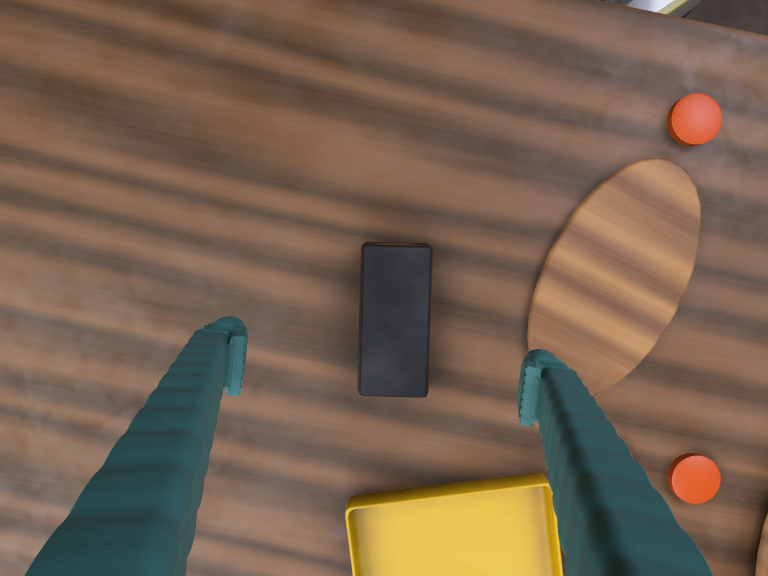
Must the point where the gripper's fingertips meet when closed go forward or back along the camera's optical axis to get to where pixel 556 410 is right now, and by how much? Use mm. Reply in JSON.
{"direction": "back", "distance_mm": 110}

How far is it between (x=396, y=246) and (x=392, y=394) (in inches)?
4.73

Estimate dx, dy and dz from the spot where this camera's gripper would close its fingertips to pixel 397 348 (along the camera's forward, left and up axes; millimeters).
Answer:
(39, -12, 6)

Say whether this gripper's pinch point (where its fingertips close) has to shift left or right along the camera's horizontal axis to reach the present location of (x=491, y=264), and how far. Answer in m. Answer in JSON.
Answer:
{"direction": "right", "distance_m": 0.096}

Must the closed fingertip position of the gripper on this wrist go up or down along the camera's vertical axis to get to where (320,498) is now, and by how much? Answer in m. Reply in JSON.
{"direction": "down", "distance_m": 0.135}

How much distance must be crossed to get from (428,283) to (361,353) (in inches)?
3.09

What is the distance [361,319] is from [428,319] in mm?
54

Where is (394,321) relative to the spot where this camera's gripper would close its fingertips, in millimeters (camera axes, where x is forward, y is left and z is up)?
(38, -9, 28)

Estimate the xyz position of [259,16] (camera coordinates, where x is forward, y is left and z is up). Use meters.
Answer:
(0.359, 0.108, 0.235)

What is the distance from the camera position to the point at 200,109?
0.36 m

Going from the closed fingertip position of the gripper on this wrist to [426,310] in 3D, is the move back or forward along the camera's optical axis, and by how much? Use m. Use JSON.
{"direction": "forward", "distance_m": 0.038}

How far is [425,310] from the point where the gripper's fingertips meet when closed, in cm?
6.3

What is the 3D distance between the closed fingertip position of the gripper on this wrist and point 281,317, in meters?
0.12

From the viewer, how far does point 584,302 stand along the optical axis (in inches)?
14.27

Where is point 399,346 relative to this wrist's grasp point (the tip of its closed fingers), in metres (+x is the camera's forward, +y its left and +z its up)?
(0.039, -0.013, 0.008)

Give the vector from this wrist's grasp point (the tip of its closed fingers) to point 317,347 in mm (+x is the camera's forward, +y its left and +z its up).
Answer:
(73, 59, 2)

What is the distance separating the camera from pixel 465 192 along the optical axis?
36.6cm

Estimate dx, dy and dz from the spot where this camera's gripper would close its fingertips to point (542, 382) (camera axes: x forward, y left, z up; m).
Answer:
(-0.049, -0.096, -0.001)

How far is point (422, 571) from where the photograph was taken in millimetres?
376

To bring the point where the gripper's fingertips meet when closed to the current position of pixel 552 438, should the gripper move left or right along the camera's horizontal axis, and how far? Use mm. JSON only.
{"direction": "right", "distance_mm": 73}
